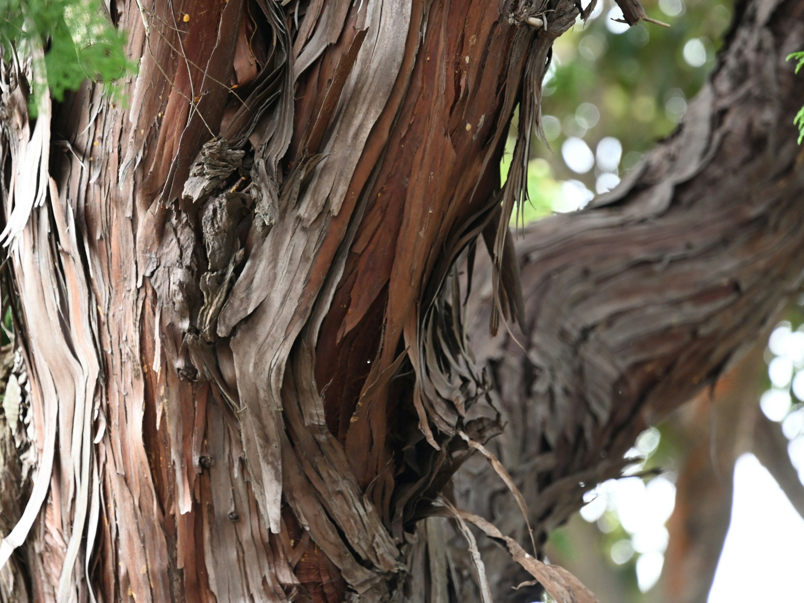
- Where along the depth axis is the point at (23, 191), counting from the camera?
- 116.6 centimetres
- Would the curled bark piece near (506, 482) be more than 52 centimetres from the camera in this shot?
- Yes
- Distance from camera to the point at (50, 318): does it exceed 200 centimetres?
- No
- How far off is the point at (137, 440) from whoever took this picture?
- 110.6 centimetres
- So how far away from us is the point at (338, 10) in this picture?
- 108.3 centimetres
